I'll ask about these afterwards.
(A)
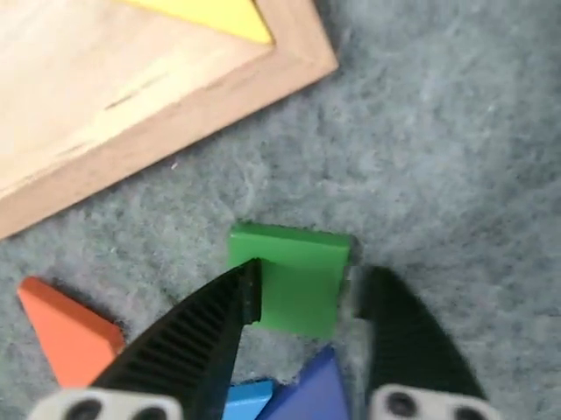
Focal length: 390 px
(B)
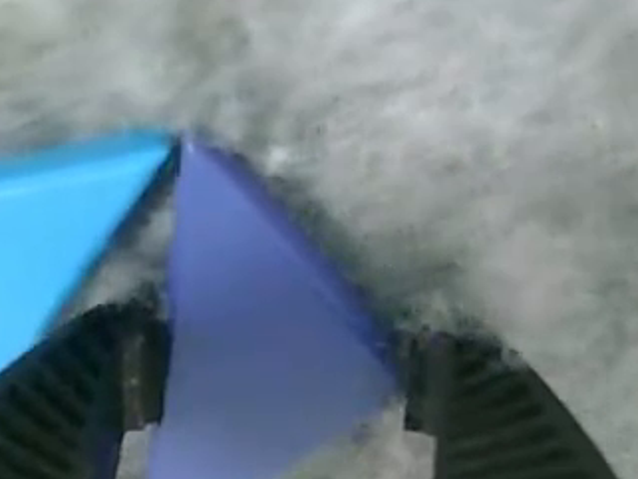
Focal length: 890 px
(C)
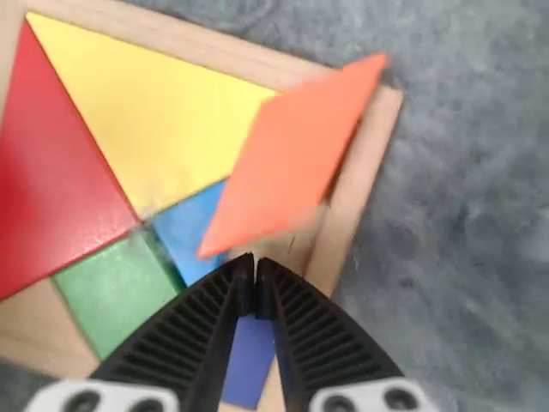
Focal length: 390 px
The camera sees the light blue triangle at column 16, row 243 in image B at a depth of 10.4 centimeters.
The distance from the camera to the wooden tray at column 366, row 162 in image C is 11.3 centimeters.
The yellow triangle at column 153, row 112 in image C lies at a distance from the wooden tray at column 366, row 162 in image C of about 6.4 centimeters.
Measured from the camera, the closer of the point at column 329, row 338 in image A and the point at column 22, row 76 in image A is the point at column 22, row 76 in image A.
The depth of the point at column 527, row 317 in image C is 12.5 centimeters.
